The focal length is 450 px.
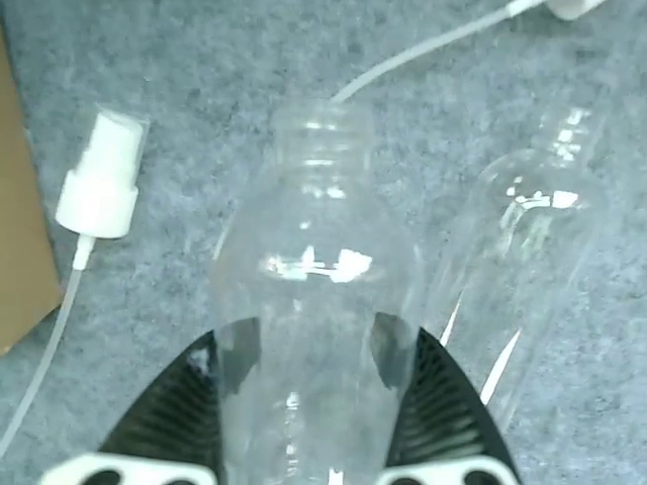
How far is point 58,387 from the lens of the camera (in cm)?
18.7

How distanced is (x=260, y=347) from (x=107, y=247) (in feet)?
0.296

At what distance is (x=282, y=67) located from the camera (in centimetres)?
15.4

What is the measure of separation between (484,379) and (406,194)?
0.085 meters

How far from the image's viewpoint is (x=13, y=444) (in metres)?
0.195

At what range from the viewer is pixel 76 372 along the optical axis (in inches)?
7.28

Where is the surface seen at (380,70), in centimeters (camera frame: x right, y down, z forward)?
(1.5, -5.9, 15.5)

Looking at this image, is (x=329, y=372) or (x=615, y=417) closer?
(x=329, y=372)

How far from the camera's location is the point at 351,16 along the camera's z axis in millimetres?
151

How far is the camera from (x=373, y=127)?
0.525 feet

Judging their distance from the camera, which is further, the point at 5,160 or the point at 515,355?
the point at 515,355

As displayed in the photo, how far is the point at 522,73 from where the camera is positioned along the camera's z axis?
156mm

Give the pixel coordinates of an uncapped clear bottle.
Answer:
(318, 274)

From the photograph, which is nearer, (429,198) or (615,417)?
(429,198)

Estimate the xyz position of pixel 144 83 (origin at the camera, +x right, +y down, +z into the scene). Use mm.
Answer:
(-65, -54, 155)

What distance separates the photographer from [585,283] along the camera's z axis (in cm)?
17.8

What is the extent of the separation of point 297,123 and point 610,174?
114mm

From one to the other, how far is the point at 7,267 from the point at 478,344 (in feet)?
0.565
